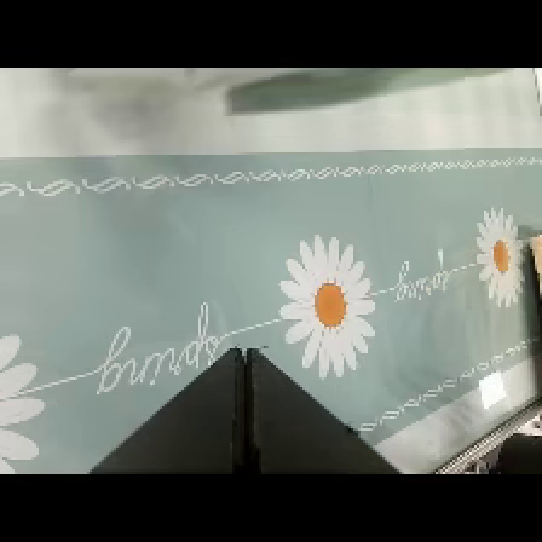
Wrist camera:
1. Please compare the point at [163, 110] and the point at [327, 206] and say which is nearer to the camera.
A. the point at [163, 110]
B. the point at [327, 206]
A. the point at [163, 110]
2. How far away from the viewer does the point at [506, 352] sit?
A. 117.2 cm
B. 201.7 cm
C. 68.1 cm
C. 68.1 cm
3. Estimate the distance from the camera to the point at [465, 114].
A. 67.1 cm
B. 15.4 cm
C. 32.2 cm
A. 67.1 cm
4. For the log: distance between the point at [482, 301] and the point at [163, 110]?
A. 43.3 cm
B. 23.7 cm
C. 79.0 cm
A. 43.3 cm
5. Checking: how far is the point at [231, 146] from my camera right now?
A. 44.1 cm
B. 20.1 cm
A. 44.1 cm
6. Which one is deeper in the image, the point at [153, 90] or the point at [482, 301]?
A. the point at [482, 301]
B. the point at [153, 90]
A. the point at [482, 301]
